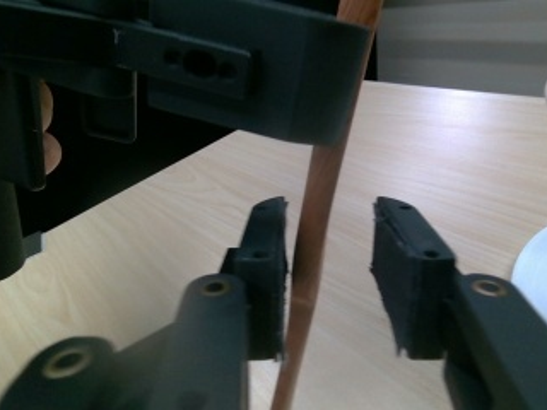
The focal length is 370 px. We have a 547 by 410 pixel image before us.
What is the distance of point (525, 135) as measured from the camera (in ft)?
1.197

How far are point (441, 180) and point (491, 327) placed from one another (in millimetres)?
296

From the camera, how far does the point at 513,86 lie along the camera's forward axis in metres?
1.304

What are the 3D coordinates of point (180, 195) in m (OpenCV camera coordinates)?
(-0.105, -0.011, 0.432)

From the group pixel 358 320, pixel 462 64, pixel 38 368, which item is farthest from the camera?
pixel 462 64

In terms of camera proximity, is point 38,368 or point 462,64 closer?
point 38,368

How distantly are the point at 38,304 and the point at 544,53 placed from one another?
1533 millimetres

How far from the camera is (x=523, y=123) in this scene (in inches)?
15.22

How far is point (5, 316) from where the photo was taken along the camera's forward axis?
1.093 feet

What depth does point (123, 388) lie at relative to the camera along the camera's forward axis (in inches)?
2.66

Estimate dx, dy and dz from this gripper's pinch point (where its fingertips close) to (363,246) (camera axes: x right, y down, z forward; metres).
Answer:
(0.055, 0.027, 0.179)

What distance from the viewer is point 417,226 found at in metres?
0.106

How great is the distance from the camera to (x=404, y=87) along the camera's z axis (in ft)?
1.803

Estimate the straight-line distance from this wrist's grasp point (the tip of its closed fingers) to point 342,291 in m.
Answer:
0.160

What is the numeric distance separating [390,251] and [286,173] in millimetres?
316

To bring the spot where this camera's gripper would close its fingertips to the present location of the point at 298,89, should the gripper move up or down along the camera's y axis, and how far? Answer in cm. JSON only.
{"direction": "up", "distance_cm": 2.3}

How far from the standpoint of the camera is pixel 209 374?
0.062m

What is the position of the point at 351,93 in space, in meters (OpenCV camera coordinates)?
(0.012, -0.017, 0.057)

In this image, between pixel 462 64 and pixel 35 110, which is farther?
pixel 462 64

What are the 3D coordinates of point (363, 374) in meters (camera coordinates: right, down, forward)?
(0.051, 0.096, 0.205)

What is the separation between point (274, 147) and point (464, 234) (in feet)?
0.881

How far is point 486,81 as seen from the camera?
135.9cm

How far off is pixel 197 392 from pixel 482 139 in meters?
0.409

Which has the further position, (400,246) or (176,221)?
(176,221)

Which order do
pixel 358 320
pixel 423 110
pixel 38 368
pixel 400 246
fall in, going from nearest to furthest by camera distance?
pixel 38 368 < pixel 400 246 < pixel 358 320 < pixel 423 110

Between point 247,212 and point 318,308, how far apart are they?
0.146m

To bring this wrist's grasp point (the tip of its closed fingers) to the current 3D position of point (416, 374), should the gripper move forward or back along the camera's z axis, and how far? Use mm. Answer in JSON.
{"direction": "forward", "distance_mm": 86}
